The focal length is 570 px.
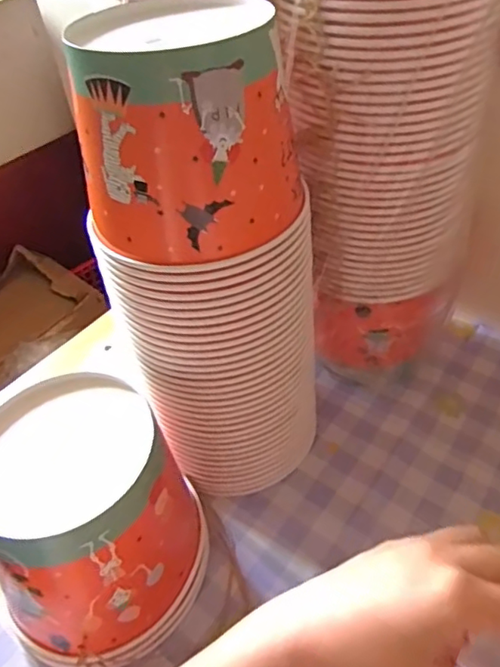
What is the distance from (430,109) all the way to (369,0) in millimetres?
87

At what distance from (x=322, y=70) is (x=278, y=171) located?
0.090 metres

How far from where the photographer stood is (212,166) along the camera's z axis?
0.331 m

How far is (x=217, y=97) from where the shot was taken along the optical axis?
308 mm

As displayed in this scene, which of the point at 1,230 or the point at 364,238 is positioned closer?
the point at 364,238

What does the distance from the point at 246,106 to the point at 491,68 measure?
211 mm

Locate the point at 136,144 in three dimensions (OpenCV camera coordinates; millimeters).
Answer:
(-67, -112, 324)

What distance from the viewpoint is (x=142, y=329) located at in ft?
1.405

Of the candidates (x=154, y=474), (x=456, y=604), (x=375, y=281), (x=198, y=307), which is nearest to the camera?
(x=456, y=604)

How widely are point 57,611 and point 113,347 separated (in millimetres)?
335

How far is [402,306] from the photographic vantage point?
53.1 cm

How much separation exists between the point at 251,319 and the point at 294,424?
0.124 metres

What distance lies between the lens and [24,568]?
378 millimetres

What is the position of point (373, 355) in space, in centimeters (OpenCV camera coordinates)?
(12.3, 1.9, 57.5)

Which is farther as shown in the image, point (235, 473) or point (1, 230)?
point (1, 230)

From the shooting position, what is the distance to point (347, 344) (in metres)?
0.569

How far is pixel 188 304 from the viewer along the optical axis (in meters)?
0.432

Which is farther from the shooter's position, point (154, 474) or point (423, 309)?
point (423, 309)

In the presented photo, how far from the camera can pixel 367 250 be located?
0.472m

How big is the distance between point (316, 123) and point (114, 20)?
0.162 metres

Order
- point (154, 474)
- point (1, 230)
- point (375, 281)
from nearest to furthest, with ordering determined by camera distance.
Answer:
point (154, 474), point (375, 281), point (1, 230)

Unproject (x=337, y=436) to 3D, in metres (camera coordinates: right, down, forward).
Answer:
(0.087, 0.098, 0.581)

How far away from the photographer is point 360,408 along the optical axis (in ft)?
1.958
